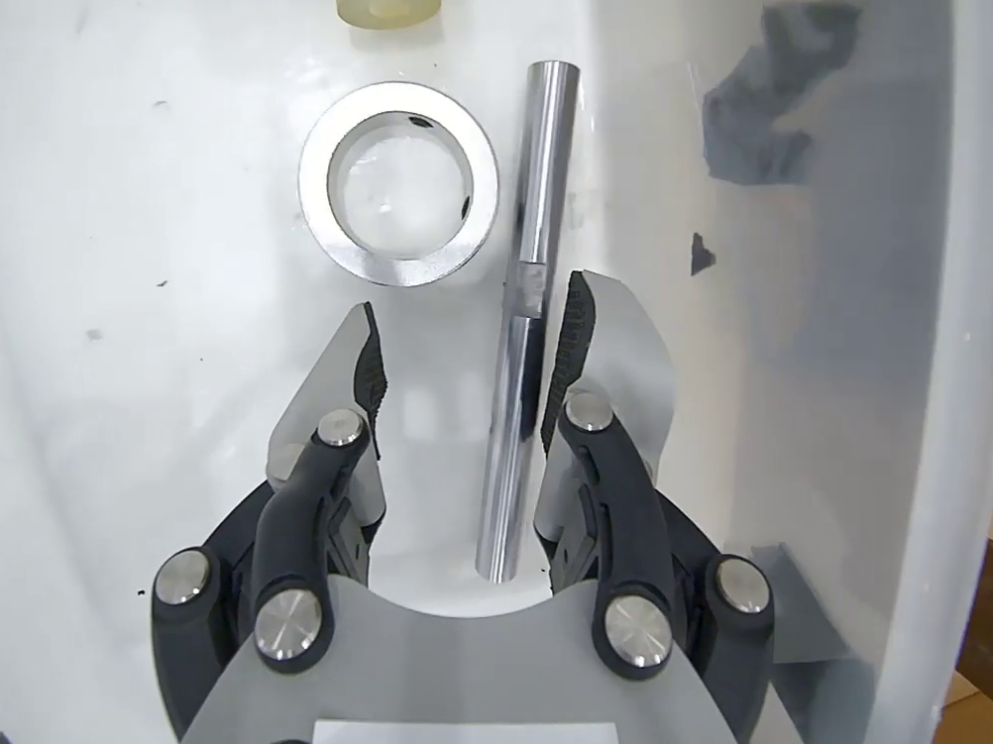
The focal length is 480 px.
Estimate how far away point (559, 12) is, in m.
0.126
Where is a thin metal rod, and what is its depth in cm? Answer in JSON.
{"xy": [552, 81], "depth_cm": 12.1}
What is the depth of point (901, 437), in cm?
6.3
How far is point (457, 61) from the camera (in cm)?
12.5
